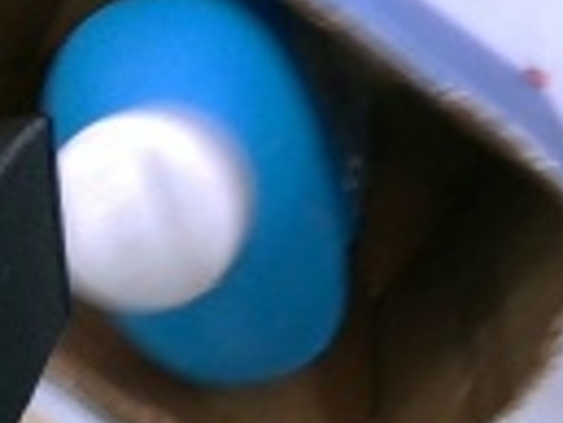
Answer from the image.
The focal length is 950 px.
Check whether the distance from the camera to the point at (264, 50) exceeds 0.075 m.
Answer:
Yes
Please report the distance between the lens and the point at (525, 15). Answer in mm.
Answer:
Somewhere near 321 mm.
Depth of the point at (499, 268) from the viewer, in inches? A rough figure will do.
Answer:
Maybe 10 in.
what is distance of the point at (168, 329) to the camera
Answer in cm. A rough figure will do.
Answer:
Its depth is about 19 cm.
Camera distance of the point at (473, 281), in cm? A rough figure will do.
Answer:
That's 26 cm.
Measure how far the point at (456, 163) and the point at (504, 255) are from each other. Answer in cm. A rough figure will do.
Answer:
9 cm
